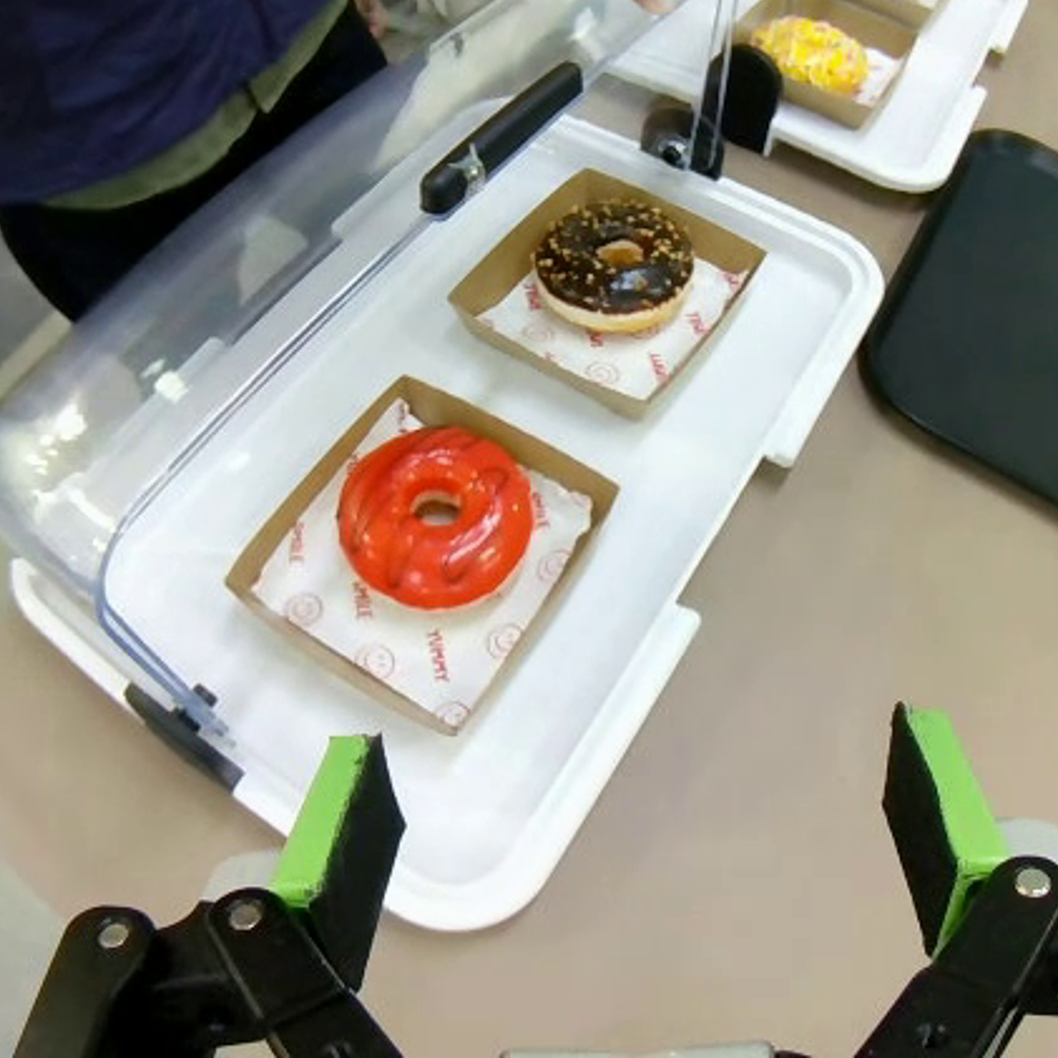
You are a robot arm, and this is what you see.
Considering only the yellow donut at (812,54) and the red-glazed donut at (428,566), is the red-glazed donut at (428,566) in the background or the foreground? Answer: The foreground
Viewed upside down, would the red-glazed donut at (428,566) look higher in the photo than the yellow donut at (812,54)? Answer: Yes
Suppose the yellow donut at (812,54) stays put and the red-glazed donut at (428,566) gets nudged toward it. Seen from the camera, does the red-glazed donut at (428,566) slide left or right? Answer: Right
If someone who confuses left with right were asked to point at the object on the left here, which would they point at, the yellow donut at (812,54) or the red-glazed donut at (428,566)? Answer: The yellow donut
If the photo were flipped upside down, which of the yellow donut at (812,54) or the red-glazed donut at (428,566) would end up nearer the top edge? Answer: The red-glazed donut
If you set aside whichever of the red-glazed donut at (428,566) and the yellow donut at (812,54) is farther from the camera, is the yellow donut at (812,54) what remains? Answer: No
